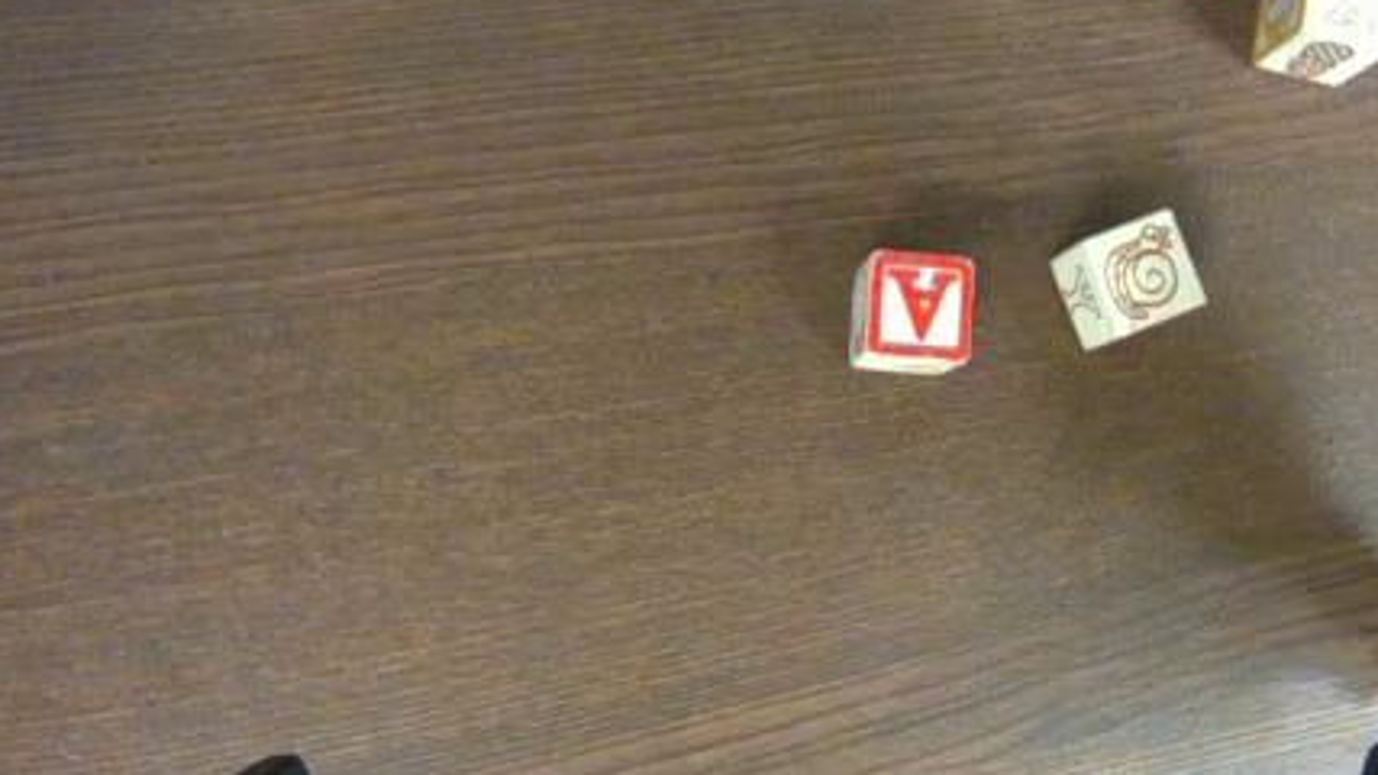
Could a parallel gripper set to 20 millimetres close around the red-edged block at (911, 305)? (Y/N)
N

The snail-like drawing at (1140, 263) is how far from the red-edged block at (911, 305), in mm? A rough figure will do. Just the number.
70

